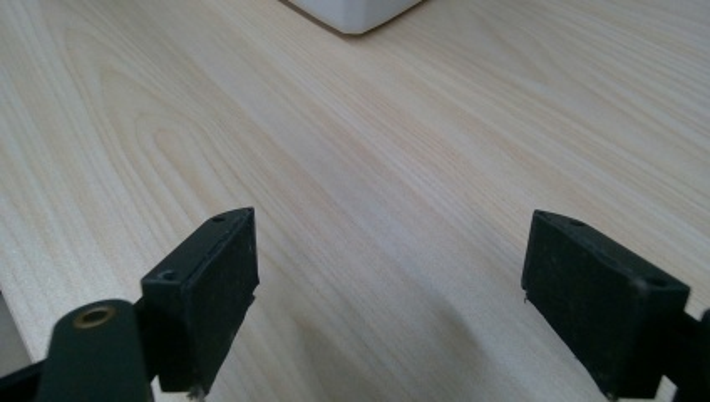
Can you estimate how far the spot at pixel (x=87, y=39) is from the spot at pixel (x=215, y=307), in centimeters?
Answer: About 19.3 cm
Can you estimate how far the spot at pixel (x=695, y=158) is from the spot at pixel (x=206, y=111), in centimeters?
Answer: About 22.6 cm
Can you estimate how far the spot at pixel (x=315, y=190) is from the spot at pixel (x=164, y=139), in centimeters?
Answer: About 7.1 cm
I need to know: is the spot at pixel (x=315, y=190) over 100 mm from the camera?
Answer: Yes
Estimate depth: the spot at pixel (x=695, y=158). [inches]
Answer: About 6.5 in
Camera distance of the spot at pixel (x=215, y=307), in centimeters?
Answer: About 7.2 cm
